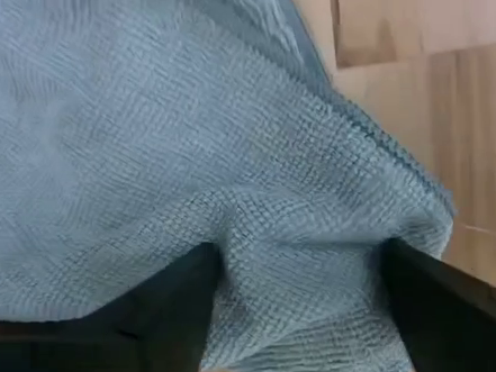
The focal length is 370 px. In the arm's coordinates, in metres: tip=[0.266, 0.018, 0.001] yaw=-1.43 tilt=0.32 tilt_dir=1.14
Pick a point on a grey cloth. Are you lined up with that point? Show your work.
Grey cloth: at (132, 133)
Going straight down, the gripper lands at: (306, 261)
Gap right in the image ≈ -0.054 m
Gap up in the image ≈ 0.037 m
Image right, in the arm's axes = (cos(yaw), sin(yaw)) = (cos(-1.43), sin(-1.43)) = (0.140, -0.990)
Image up, in the arm's axes = (-sin(yaw), cos(yaw)) = (0.990, 0.140)
Move = gap right × image right + gap up × image up = -0.054 × (0.140, -0.990) + 0.037 × (0.990, 0.140) = (0.029, 0.059) m
Goal = tip + move = (0.266, 0.018) + (0.029, 0.059) = (0.295, 0.077) m
Length of the move = √(0.029² + 0.059²) = 0.066 m
Lined up (within 0.02 m)? 0.066 ≥ 0.02, so no
